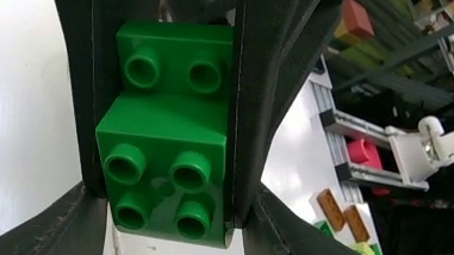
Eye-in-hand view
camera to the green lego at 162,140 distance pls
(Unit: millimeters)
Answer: Approx. 108 millimeters.
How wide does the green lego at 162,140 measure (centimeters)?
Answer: Approx. 3.1 centimeters.
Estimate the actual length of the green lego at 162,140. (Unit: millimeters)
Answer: Approx. 56 millimeters.
